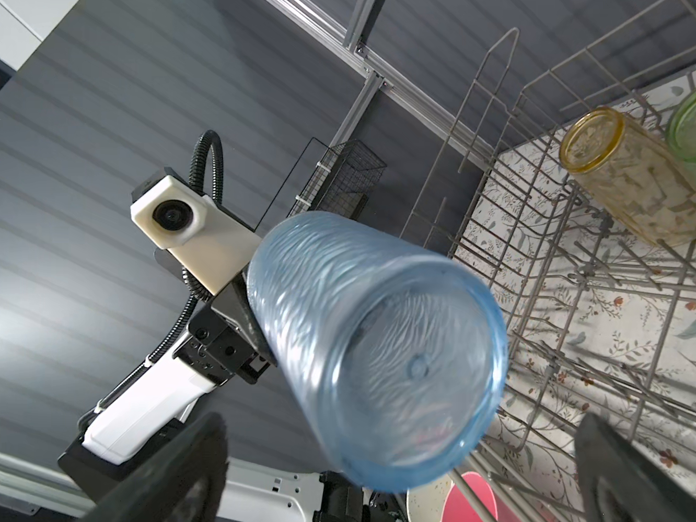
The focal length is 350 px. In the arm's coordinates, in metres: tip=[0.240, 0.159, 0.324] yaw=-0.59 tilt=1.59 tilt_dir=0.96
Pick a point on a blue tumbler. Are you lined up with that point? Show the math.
Blue tumbler: pixel (358, 318)
Going straight down, the gripper lands at: (433, 450)
Offset right in the image ≈ 0.017 m, after correcting for the viewing angle (in raw pixels, the point is left of the landing spot)
Offset up in the image ≈ 0.008 m
Image right, in the arm's axes = (cos(yaw), sin(yaw)) = (cos(-0.59), sin(-0.59)) = (0.831, -0.556)
Image up, in the arm's axes = (-sin(yaw), cos(yaw)) = (0.556, 0.831)
Move = offset right × image right + offset up × image up = 0.017 × (0.831, -0.556) + 0.008 × (0.556, 0.831) = (0.019, -0.003) m
Target = tip + move = (0.240, 0.159) + (0.019, -0.003) = (0.259, 0.156) m
Length of the move = √(0.019² + (-0.003)²) = 0.019 m
Lined up (within 0.02 m)? 0.019 < 0.02, so yes
